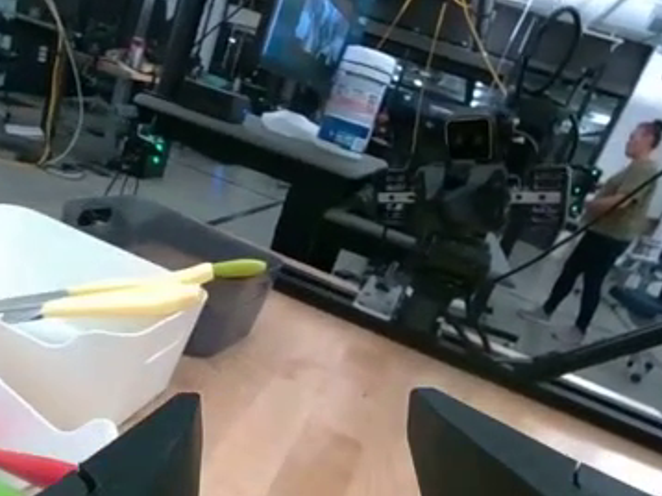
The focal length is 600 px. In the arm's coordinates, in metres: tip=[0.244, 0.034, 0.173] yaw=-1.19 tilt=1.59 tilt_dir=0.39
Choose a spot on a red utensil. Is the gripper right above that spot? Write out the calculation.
Red utensil: pixel (41, 469)
Spot straight below the gripper: below the picture
Offset right in the picture ≈ -0.055 m
Offset up in the picture ≈ 0.074 m
Picture right, in the arm's axes = (cos(yaw), sin(yaw)) = (cos(-1.19), sin(-1.19)) = (0.372, -0.928)
Picture up, in the arm's axes = (-sin(yaw), cos(yaw)) = (0.928, 0.372)
Move = offset right · picture right + offset up · picture up = -0.055 · (0.372, -0.928) + 0.074 · (0.928, 0.372) = (0.048, 0.079) m
New position = tip + move = (0.244, 0.034) + (0.048, 0.079) = (0.292, 0.113) m
Distance to move = √(0.048² + 0.079²) = 0.092 m
Lined up (within 0.02 m)? 0.092 ≥ 0.02, so no
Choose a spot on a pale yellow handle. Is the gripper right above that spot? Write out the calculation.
Pale yellow handle: pixel (159, 298)
Spot straight below the gripper: below the picture
Offset right in the picture ≈ -0.043 m
Offset up in the picture ≈ 0.304 m
Picture right, in the arm's axes = (cos(yaw), sin(yaw)) = (cos(-1.19), sin(-1.19)) = (0.372, -0.928)
Picture up, in the arm's axes = (-sin(yaw), cos(yaw)) = (0.928, 0.372)
Move = offset right · picture right + offset up · picture up = -0.043 · (0.372, -0.928) + 0.304 · (0.928, 0.372) = (0.266, 0.153) m
New position = tip + move = (0.244, 0.034) + (0.266, 0.153) = (0.510, 0.187) m
Distance to move = √(0.266² + 0.153²) = 0.307 m
Lined up (within 0.02 m)? 0.307 ≥ 0.02, so no
